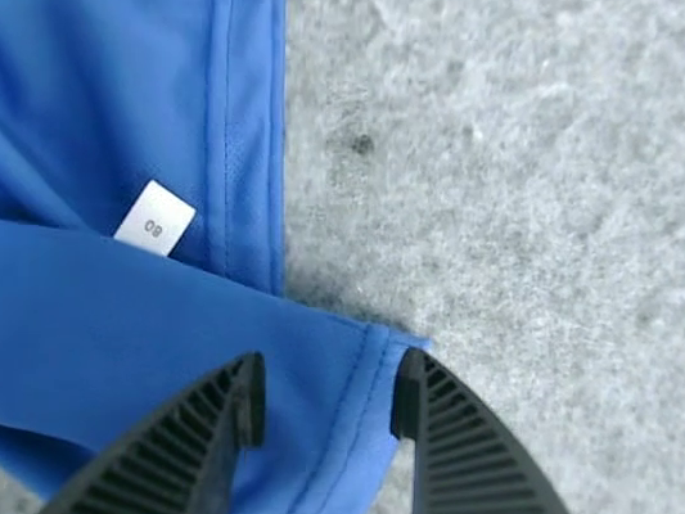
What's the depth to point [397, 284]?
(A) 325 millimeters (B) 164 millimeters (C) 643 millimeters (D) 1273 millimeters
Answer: B
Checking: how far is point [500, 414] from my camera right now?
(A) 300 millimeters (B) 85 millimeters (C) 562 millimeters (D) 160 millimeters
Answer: D
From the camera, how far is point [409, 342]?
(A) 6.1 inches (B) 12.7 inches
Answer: A
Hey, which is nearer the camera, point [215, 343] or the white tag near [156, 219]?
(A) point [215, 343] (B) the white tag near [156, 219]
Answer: A
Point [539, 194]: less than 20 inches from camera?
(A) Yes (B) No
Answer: A
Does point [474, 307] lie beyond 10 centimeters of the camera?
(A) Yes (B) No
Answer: A
